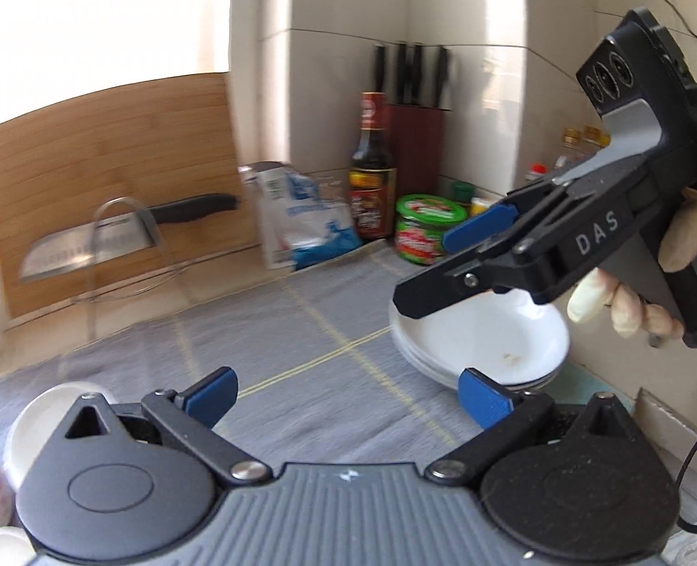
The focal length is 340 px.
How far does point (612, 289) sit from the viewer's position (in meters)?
0.152

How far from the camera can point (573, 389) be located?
0.284 meters

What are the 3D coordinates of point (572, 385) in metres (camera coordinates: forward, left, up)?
(0.289, -0.237, -0.107)

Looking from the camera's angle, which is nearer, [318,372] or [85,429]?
[85,429]

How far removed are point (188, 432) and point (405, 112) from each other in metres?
0.530

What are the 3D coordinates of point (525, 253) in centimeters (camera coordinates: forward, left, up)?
(10.2, -5.9, 1.0)

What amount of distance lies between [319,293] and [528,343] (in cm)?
26.0

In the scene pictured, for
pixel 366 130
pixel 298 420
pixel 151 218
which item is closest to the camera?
pixel 298 420

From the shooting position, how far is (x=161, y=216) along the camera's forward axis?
35.2cm

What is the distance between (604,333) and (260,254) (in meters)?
0.529

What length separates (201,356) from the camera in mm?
325

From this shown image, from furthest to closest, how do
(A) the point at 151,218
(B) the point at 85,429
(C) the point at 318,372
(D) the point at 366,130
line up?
(D) the point at 366,130
(A) the point at 151,218
(C) the point at 318,372
(B) the point at 85,429

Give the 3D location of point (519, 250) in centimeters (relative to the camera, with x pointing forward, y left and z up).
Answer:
(10.4, -5.8, 1.1)

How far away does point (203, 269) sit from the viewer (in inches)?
18.93

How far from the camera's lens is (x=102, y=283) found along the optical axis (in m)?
0.329

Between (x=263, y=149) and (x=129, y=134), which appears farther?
(x=263, y=149)

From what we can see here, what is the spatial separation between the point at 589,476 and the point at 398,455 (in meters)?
0.213

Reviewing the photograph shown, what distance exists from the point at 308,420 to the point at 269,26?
1.916 ft

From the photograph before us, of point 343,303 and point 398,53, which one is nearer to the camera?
point 343,303

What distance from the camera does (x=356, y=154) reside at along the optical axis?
1.618 feet

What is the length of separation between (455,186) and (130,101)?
1.639 ft

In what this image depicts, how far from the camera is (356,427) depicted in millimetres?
261

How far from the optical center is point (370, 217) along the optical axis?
0.522 m
